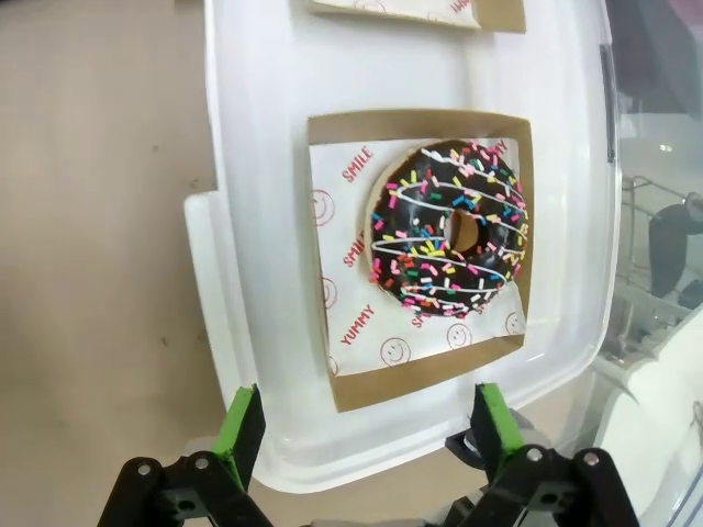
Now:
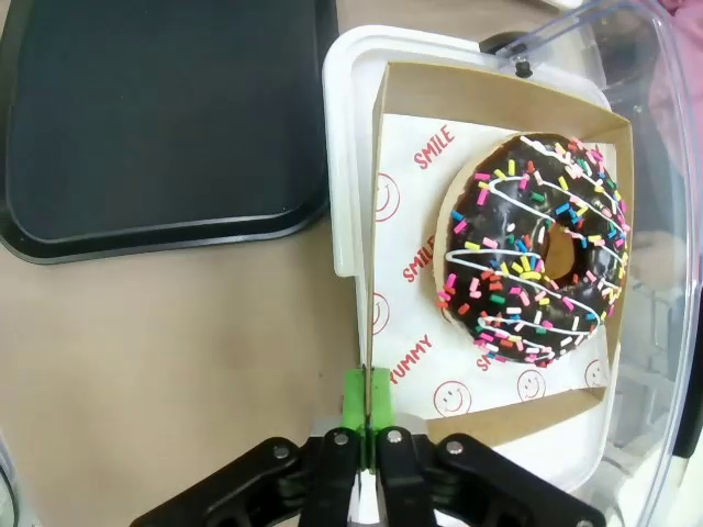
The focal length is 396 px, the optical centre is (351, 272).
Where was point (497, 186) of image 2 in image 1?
moved
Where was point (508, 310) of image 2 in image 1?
moved
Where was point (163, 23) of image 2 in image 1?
out of view
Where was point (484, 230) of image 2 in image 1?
moved
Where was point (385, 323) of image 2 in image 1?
moved
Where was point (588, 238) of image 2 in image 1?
moved
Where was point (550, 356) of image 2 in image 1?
moved
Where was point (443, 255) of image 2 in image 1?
moved
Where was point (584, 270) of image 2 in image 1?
moved
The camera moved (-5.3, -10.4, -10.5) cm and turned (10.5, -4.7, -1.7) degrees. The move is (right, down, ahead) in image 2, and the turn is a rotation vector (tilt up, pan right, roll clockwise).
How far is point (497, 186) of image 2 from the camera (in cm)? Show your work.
Match in image 1: it moved, so can't triangulate
Depth by eye ≈ 11.7 cm
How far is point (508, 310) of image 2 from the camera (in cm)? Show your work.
Match in image 1: it moved, so can't triangulate
Depth by eye ≈ 12.5 cm
